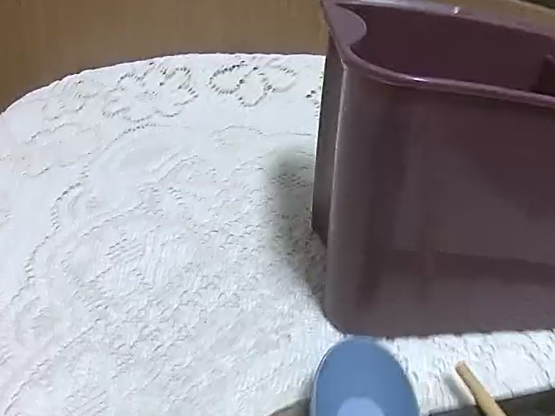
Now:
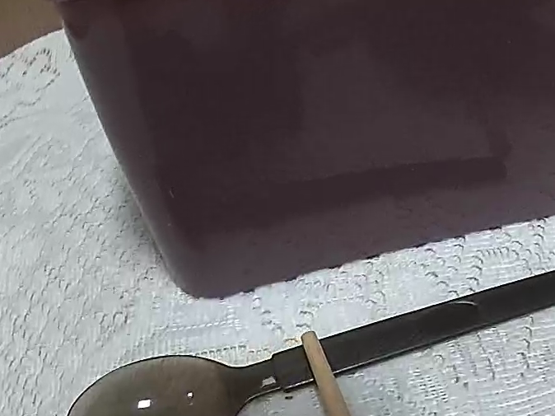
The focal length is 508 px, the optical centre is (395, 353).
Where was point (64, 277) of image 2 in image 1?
[218, 286]
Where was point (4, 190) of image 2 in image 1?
[146, 190]
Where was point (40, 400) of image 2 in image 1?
[189, 387]
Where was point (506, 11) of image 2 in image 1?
out of view
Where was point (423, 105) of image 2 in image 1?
out of view
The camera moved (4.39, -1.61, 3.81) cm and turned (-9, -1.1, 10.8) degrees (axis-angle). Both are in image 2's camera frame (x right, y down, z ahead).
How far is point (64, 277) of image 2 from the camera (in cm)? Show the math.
Same point in image 1: (218, 286)
Lens distortion: too large to triangulate
Depth by eye ≈ 15.2 cm
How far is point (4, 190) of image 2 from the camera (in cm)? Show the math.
Same point in image 1: (146, 190)
Lens distortion: too large to triangulate
Depth by eye ≈ 17.3 cm
